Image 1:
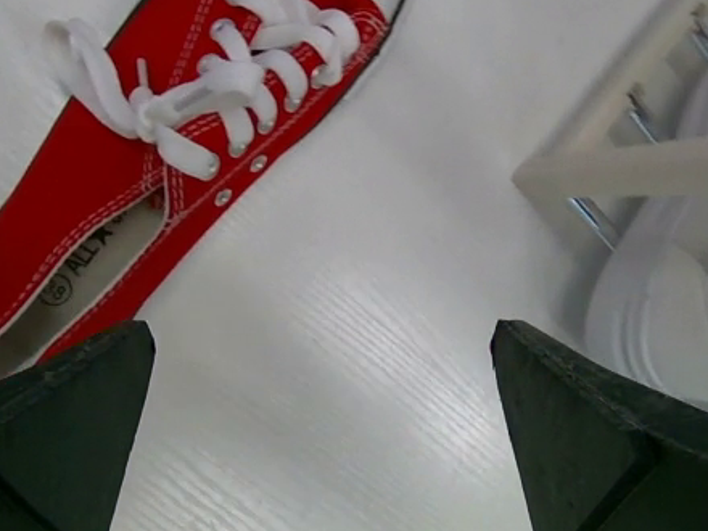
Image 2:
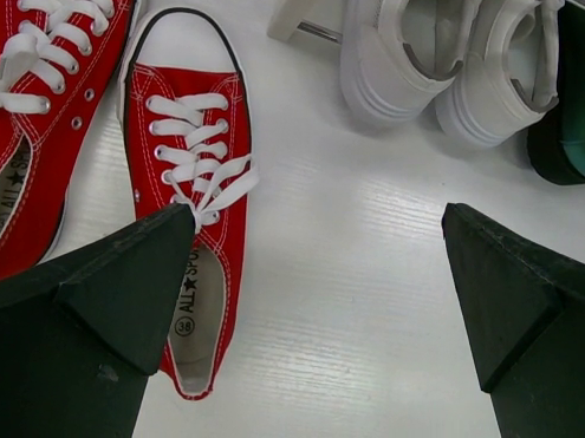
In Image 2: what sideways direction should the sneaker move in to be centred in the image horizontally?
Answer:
Right
